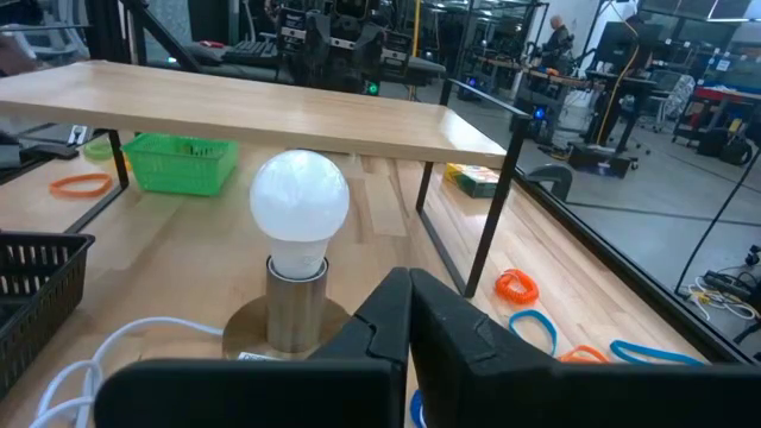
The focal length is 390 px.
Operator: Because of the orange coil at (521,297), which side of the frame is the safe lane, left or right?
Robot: left
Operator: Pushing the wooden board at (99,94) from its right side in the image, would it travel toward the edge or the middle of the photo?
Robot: the edge
